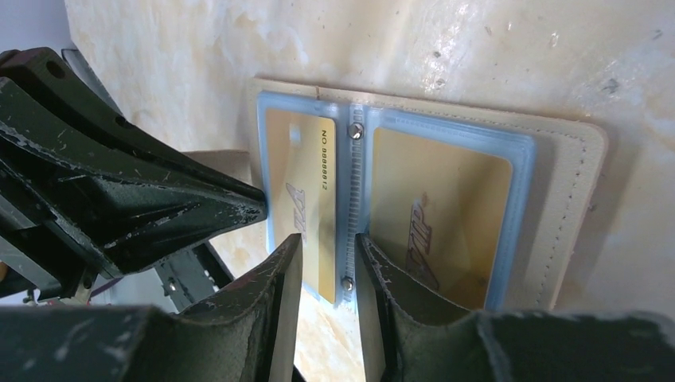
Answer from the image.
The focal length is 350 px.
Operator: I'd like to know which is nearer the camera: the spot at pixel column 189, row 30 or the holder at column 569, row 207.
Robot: the holder at column 569, row 207
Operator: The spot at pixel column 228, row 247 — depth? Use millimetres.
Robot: 262mm
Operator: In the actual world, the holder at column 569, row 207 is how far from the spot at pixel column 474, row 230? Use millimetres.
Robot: 26mm
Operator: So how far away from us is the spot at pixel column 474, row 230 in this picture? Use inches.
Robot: 4.1in
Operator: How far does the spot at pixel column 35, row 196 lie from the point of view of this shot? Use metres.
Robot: 0.135m
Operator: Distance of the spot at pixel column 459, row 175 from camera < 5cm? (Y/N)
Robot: N
